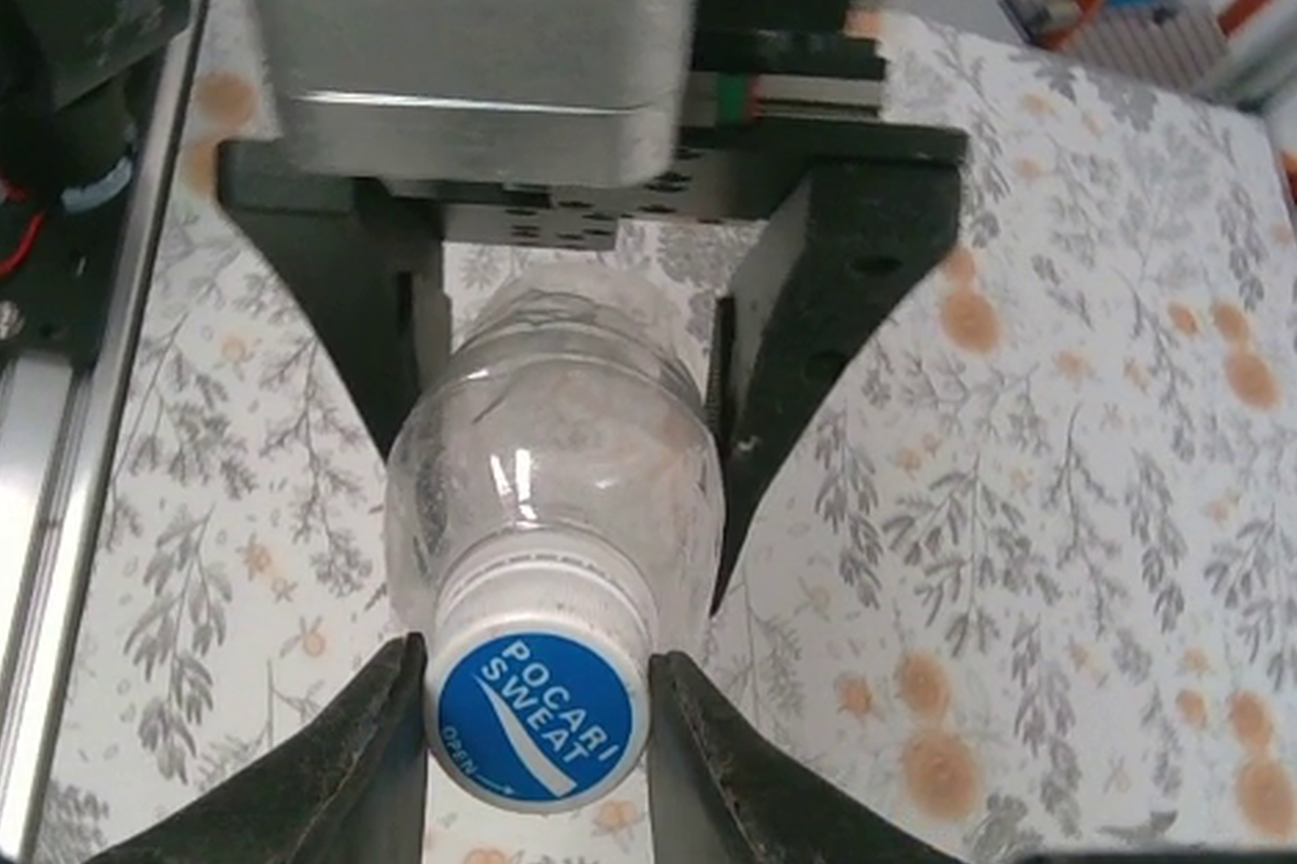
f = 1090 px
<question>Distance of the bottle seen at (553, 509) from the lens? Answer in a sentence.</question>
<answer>The camera sees the bottle seen at (553, 509) at a depth of 6.4 in.</answer>
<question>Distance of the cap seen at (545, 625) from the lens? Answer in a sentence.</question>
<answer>The camera sees the cap seen at (545, 625) at a depth of 5.2 in.</answer>
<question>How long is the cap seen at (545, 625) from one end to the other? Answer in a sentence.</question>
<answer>The maximum extent of the cap seen at (545, 625) is roughly 1.5 in.</answer>
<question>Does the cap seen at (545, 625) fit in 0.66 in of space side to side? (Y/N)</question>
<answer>N.</answer>
